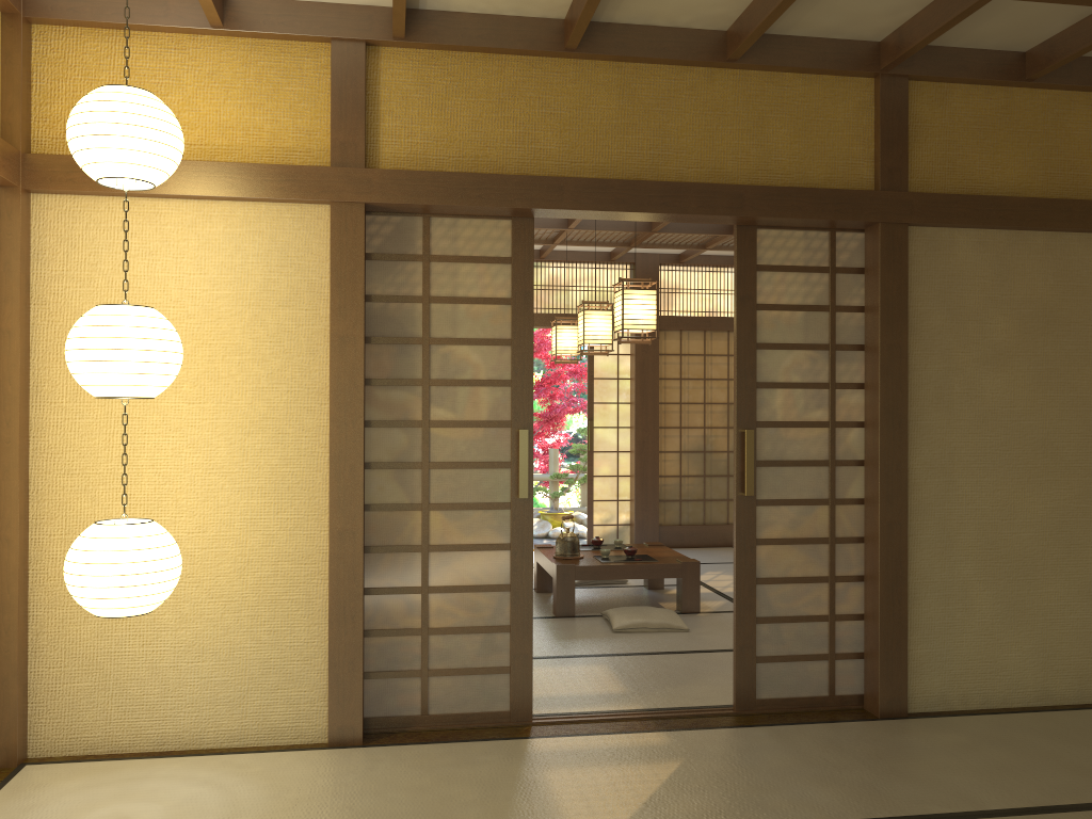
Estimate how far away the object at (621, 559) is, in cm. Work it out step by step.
Endpoints: (594, 558), (654, 557)
Actual size ≈ 42.0 cm
Apparent size = √((654 − 594)² + (558 − 557)²) = 60 px
Focal length ≈ 950 px
Distance = focal length × actual size ÷ apparent size = 950 × 42.0 ÷ 60 = 665.0 cm
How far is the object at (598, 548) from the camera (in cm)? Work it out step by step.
Endpoints: (580, 547), (621, 549)
Actual size ≈ 31.5 cm
Apparent size = √((621 − 580)² + (549 − 547)²) = 41 px
Distance = focal length × actual size ÷ apparent size = 950 × 31.5 ÷ 41 = 729.9 cm
